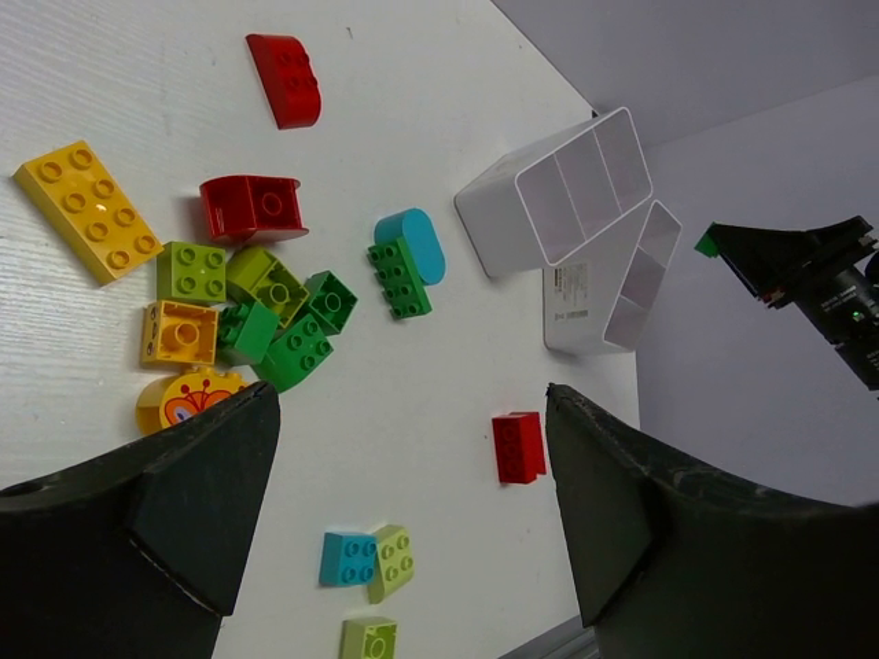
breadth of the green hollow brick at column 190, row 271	0.036 metres.
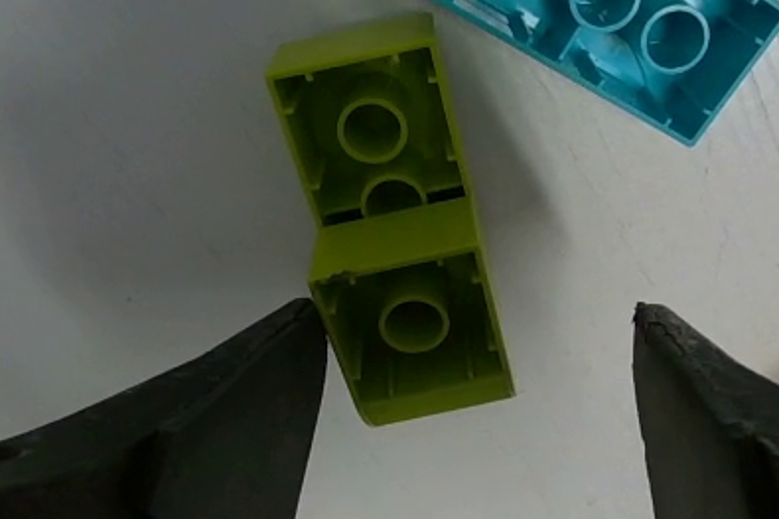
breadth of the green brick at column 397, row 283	0.033 metres.
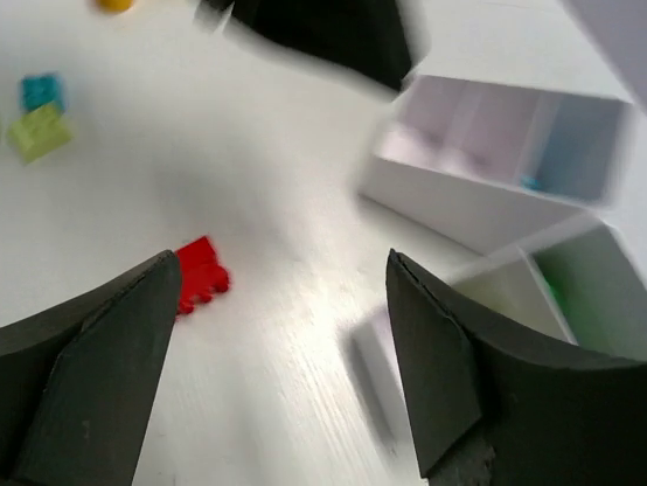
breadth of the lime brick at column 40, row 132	0.049 metres.
